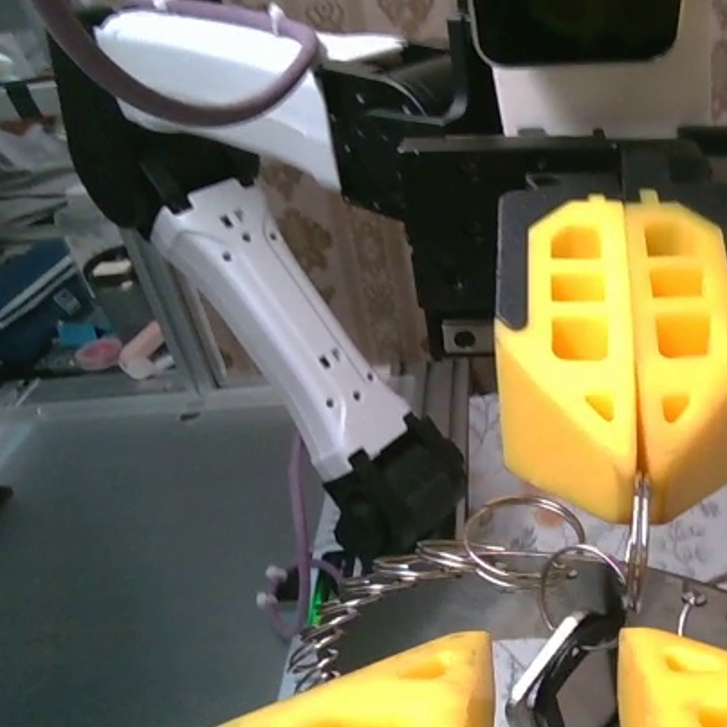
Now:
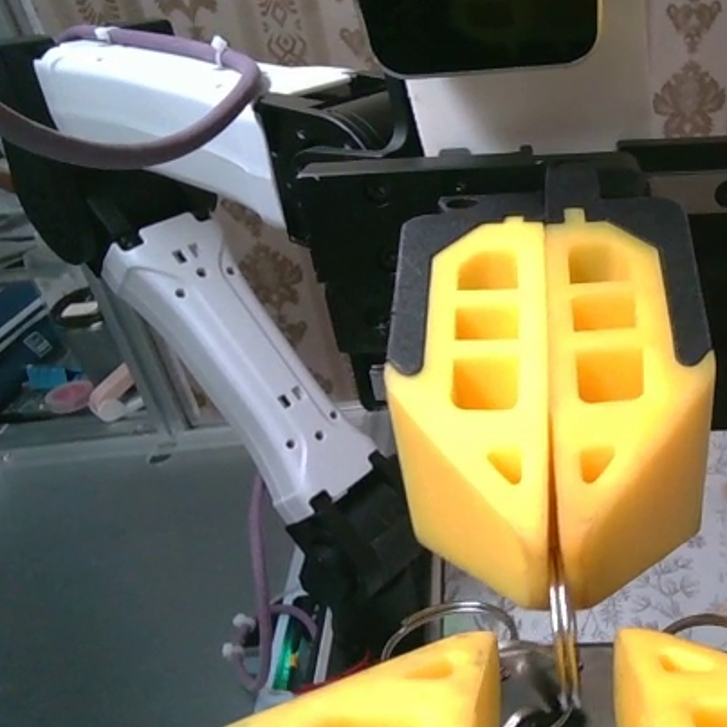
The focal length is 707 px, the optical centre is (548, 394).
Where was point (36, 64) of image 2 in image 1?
[98, 32]
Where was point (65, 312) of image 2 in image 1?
[96, 271]
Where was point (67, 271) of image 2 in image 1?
[94, 230]
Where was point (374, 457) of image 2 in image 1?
[408, 418]
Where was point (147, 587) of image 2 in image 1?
[181, 538]
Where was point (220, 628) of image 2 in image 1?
[255, 579]
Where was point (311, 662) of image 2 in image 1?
[341, 613]
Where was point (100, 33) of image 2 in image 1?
[158, 3]
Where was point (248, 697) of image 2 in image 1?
[281, 642]
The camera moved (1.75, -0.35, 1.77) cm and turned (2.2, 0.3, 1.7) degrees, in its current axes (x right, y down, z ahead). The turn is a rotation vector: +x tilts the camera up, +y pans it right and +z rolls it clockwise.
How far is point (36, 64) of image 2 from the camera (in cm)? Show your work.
Same point in image 1: (98, 32)
Lens distortion: too large to triangulate
Depth ~ 34.0 cm
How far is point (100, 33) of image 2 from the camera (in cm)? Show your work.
Same point in image 1: (158, 3)
Lens distortion: too large to triangulate
Depth ~ 34.2 cm
